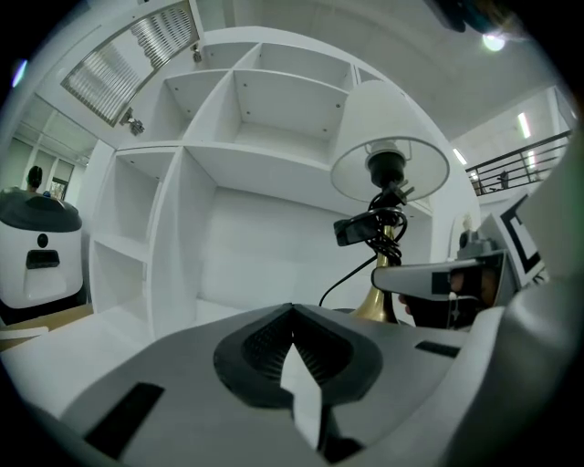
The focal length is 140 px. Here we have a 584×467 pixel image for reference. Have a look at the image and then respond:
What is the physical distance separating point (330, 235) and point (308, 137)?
447 millimetres

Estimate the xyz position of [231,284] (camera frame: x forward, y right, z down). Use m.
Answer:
(0.468, -0.221, 0.185)

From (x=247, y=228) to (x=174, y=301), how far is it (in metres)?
0.331

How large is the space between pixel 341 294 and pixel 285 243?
0.317 meters

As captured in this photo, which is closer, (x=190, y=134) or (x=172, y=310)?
(x=190, y=134)

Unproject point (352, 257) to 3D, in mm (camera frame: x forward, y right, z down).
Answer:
(542, 255, 99)

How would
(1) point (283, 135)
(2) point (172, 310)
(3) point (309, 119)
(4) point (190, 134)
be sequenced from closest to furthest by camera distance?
(4) point (190, 134), (2) point (172, 310), (3) point (309, 119), (1) point (283, 135)

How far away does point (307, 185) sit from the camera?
0.365 m

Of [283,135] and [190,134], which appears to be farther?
[283,135]

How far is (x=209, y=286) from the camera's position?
17.87 inches

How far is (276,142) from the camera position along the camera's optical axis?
51.6cm

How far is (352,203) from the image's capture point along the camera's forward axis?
419 millimetres

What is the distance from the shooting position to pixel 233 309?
0.446 m

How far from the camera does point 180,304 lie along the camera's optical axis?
0.319 meters

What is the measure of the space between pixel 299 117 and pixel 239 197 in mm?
402

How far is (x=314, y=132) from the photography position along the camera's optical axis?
0.521m

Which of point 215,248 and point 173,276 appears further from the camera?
point 215,248

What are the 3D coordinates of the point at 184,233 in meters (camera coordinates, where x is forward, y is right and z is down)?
(0.324, -0.293, 0.000)

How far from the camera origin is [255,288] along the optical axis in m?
0.480

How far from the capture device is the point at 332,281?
0.524m

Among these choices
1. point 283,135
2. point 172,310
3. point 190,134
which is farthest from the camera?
point 283,135

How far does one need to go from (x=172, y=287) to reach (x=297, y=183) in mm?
442

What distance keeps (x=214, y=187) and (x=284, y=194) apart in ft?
0.840
